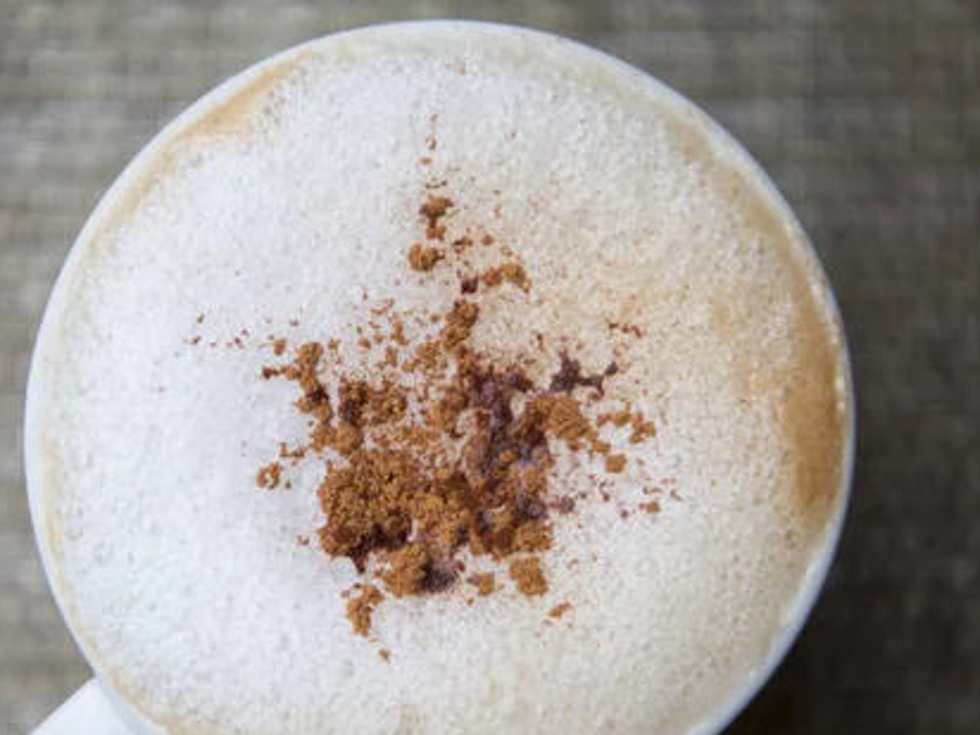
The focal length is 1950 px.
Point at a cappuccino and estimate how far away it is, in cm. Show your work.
Location: (484, 460)
Endpoints: (91, 660), (776, 203)
Size in the image = √((776 - 91)² + (660 - 203)²) = 823 px
Real size ≈ 8.8 cm
Distance from the camera = focal length × real size / size in the image = 1950 × 8.8 / 823 = 20.9 cm
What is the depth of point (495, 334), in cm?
20.6
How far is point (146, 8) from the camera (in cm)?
27.5
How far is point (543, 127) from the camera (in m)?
0.210
